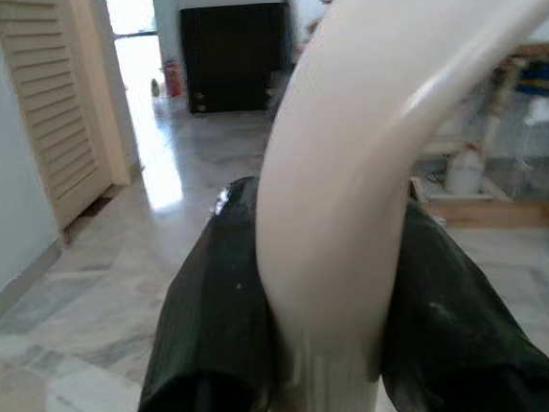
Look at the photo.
Between pixel column 428, row 132 and pixel column 109, row 354, the more distant from the lens is pixel column 109, row 354.
Pixel column 62, row 377 has a depth from the camera of 38.5 inches.
The distance from the camera to pixel column 113, row 365 comes out to 39.5 inches.
